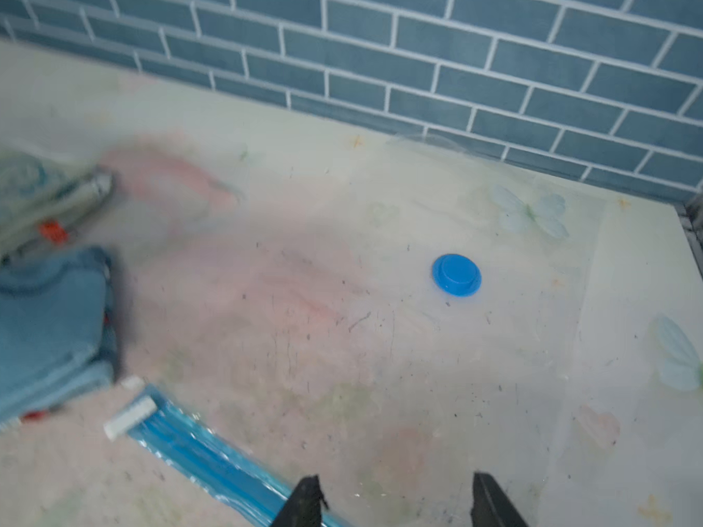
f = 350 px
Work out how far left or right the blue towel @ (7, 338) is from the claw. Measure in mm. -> left by 287
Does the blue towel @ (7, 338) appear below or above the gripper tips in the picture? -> above
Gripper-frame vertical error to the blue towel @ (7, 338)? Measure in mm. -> down by 59
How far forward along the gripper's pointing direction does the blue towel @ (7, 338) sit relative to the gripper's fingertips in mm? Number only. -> 154
